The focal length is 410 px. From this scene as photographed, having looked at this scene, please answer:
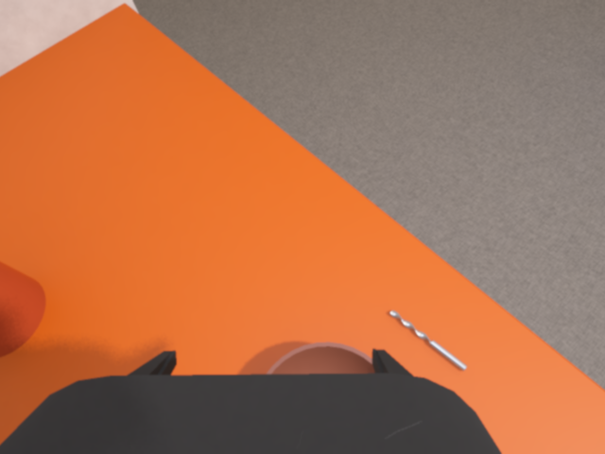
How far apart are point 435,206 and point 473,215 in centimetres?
9.6

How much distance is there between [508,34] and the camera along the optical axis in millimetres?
1353

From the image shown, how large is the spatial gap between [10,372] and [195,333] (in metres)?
0.157

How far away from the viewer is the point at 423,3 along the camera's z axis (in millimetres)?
1469

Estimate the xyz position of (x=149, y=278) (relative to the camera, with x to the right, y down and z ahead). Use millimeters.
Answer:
(-137, 46, 373)

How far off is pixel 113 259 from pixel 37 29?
1.140 ft

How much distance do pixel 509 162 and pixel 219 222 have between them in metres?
0.994

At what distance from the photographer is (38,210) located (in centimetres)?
42.3

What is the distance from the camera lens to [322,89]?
132.8cm

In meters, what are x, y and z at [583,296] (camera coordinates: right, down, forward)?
(0.645, 0.159, 0.940)

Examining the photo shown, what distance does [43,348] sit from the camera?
0.354m

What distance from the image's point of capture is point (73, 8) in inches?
21.08

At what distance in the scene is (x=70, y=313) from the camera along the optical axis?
0.366 metres

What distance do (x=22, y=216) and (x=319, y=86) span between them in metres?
1.070

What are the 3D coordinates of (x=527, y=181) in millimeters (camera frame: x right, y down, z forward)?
(600, -122, 1094)

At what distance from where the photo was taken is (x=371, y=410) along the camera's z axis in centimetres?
6.9

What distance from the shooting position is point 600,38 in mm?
1301
